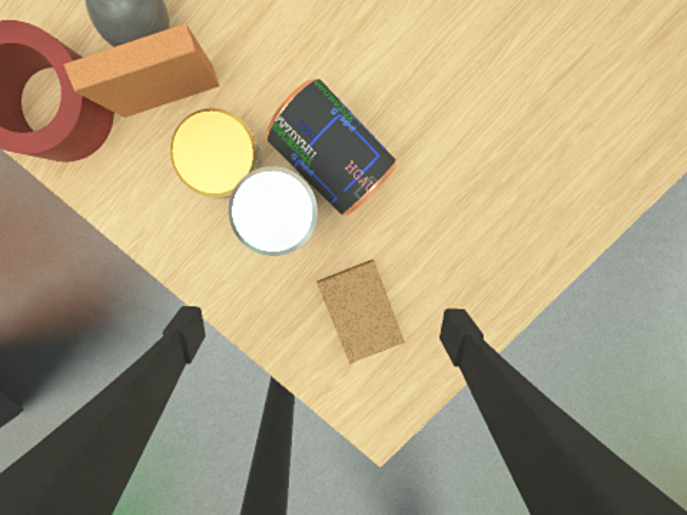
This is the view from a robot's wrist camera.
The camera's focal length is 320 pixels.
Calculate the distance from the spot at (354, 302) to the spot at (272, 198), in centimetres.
17.2 cm.
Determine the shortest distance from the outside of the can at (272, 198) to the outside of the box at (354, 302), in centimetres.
5.2 cm.
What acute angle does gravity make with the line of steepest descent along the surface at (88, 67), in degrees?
90°.
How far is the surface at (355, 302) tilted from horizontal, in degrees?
0°.
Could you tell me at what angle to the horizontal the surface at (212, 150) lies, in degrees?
0°.
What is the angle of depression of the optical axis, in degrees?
80°.
